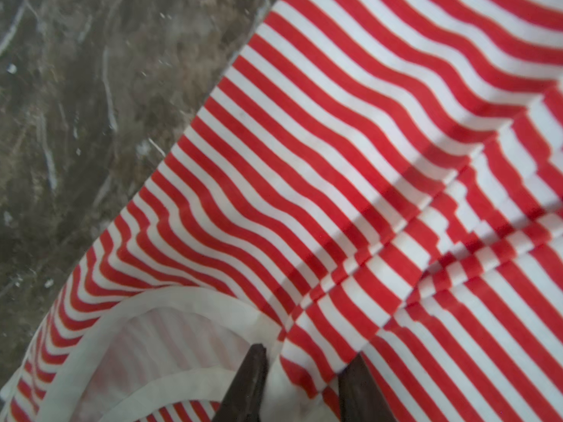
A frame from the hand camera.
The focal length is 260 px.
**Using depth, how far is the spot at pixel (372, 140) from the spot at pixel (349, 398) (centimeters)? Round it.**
7

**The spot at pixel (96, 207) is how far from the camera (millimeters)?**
144

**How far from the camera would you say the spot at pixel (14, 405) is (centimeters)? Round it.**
16

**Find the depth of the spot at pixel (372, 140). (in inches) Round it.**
3

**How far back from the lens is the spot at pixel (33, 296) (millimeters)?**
163

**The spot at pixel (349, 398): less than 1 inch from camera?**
Nope.

